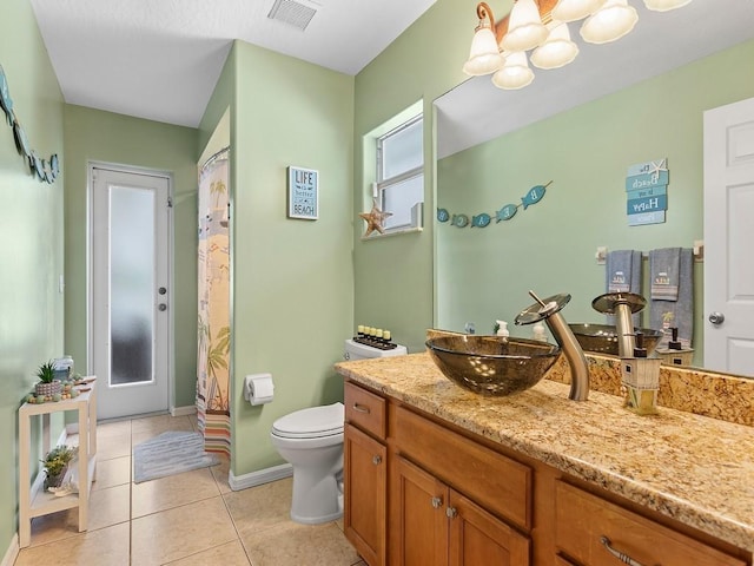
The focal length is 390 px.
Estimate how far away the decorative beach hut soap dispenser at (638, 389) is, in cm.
97.9
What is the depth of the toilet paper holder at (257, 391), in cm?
226.0
